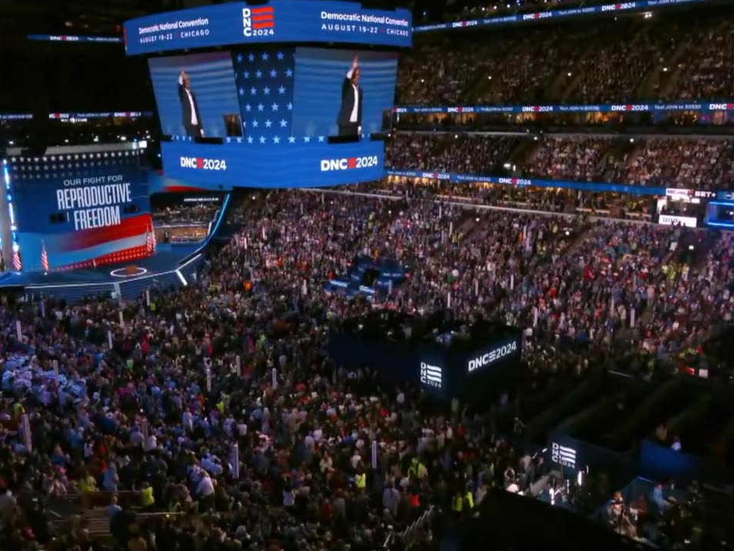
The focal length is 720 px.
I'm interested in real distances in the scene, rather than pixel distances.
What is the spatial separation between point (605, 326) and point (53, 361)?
47.8ft

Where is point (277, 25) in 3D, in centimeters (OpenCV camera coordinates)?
(-162, -453, 1292)

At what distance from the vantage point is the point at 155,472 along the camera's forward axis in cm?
1022

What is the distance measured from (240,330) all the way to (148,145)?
18.7 m

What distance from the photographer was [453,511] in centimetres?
1107

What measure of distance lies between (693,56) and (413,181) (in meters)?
14.0

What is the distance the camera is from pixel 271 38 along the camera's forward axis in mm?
12978

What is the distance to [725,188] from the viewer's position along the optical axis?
25726mm

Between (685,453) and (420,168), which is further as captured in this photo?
(420,168)

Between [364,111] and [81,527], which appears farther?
[364,111]

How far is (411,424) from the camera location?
1409cm

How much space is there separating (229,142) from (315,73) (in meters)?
2.23

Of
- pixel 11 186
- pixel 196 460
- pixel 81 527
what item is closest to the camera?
pixel 81 527

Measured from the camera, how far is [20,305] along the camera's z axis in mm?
21605

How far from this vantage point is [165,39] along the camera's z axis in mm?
14096

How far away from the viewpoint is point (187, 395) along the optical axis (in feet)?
47.1

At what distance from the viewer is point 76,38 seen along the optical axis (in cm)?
3951

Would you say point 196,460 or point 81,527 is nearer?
point 81,527

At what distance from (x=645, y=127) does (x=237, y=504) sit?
85.8 feet

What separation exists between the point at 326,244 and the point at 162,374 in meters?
17.3

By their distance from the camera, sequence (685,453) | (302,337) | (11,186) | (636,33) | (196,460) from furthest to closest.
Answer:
(636,33) > (11,186) > (302,337) > (685,453) > (196,460)

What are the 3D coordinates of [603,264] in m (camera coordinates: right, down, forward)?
(8.01, -0.38, 24.76)

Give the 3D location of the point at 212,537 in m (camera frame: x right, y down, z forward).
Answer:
(-1.80, 3.04, 8.25)
